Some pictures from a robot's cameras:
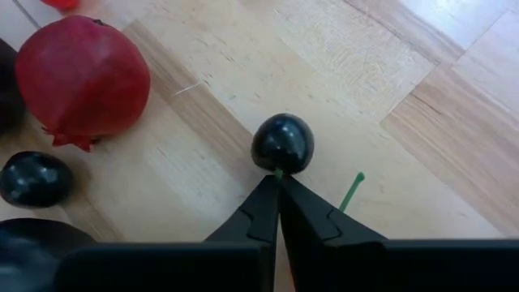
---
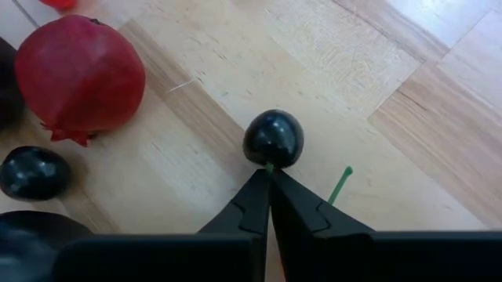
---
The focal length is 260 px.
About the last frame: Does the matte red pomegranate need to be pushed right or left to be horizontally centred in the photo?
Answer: right
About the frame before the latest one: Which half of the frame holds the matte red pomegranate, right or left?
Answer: left
